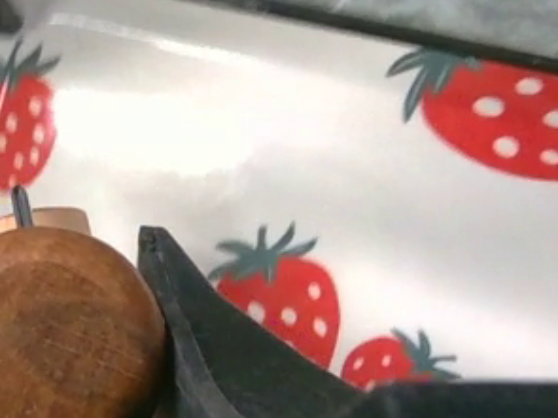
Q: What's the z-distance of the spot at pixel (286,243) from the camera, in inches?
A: Approx. 12.7 inches
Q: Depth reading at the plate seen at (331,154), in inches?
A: Approx. 12.7 inches
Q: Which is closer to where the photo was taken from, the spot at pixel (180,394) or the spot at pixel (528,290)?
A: The spot at pixel (180,394)
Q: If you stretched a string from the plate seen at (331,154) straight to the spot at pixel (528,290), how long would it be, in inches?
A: Approx. 3.2 inches
